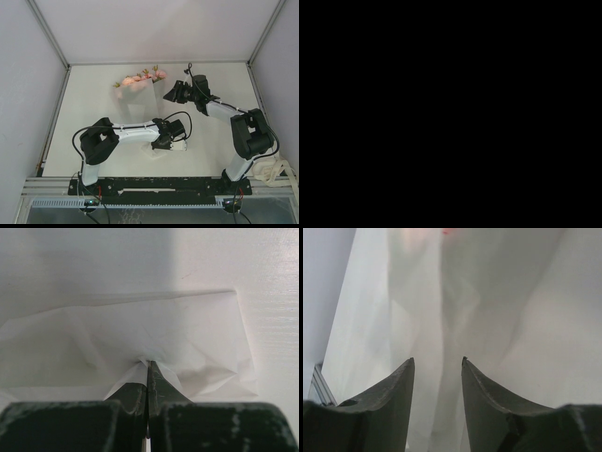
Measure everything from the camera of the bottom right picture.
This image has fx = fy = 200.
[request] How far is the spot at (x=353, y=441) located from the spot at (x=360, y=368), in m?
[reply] It comes to 0.486 m.
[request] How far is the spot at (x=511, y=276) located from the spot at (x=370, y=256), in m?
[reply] It comes to 0.398 m.
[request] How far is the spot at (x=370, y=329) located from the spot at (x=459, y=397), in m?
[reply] It comes to 0.294 m.
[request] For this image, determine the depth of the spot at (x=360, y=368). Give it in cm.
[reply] About 48.6 cm.
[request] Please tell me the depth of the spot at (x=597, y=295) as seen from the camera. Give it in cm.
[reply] About 19.6 cm from the camera.
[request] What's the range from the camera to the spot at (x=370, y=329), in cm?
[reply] Somewhere near 46.9 cm.
